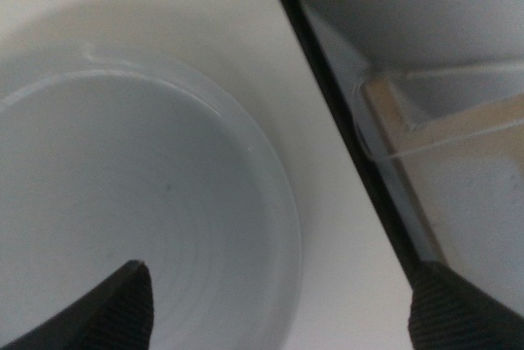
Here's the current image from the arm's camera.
forward distance from the jaw tips along the gripper's pointing direction to the pale bowl at pixel (94, 195): 8.8 cm
lateral gap from the jaws to the pale bowl at pixel (94, 195): 8.4 cm left
